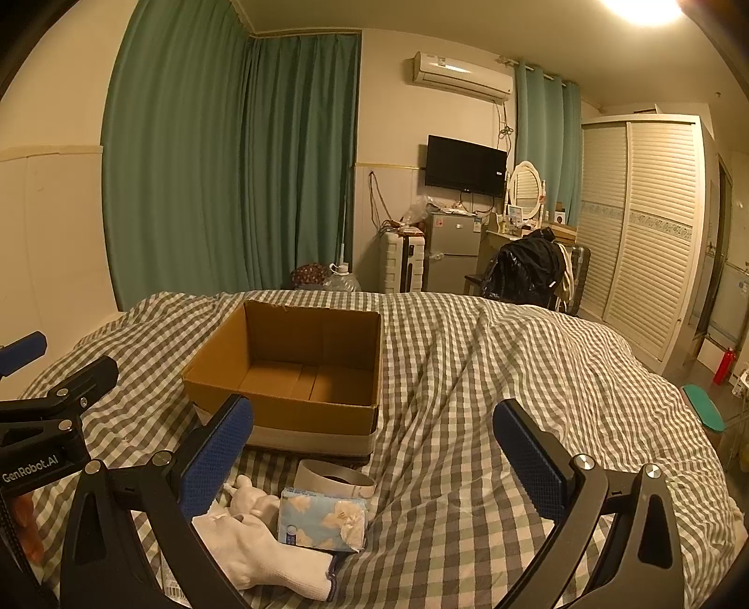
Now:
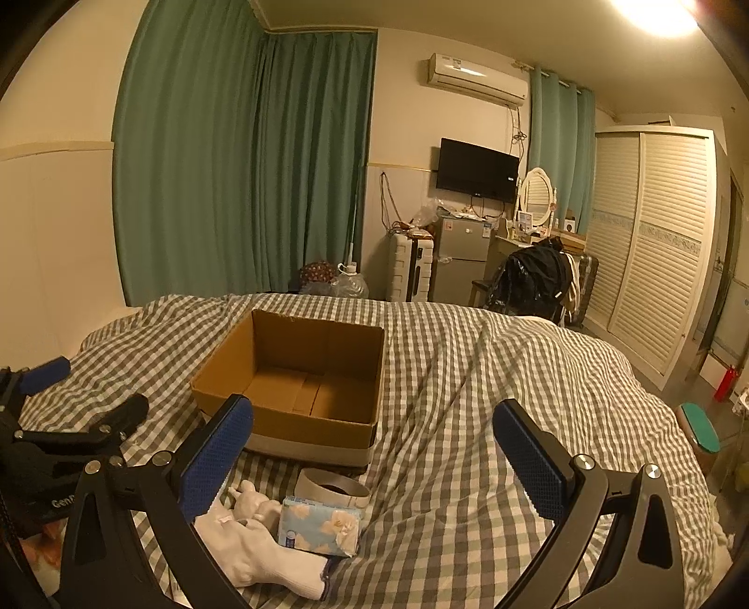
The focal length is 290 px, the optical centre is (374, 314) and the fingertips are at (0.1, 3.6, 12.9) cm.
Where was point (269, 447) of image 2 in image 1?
[265, 439]
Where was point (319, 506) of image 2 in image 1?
[320, 497]
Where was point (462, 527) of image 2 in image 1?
[479, 509]
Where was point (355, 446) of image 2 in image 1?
[356, 433]
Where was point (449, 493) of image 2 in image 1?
[460, 476]
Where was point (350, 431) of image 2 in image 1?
[351, 415]
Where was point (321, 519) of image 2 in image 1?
[323, 512]
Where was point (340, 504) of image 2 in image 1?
[343, 494]
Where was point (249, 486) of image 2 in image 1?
[246, 481]
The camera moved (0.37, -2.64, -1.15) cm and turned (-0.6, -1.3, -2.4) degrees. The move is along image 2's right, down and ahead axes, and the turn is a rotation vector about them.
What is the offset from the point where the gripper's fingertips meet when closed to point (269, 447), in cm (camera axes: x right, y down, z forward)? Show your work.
Same point in image 1: (265, 439)
Lens distortion: too large to triangulate
Depth ≈ 30.8 cm
Right of the camera ≈ -12.8 cm
Down from the camera ≈ 16.1 cm
Offset = (right, down, depth) - fingertips = (-12.8, 16.1, 30.8) - (0.1, 3.6, 12.9) = (-12.9, 12.5, 17.9) cm
Would closing now pinch that exact spot? no
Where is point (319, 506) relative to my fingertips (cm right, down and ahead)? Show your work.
Same point in image 1: (320, 497)
Lens distortion: too large to triangulate
Depth ≈ 21.9 cm
Right of the camera ≈ -5.0 cm
Down from the camera ≈ 17.6 cm
Offset = (right, down, depth) - fingertips = (-5.0, 17.6, 21.9) - (0.1, 3.6, 12.9) = (-5.1, 14.0, 9.0) cm
Would closing now pinch that exact spot? no
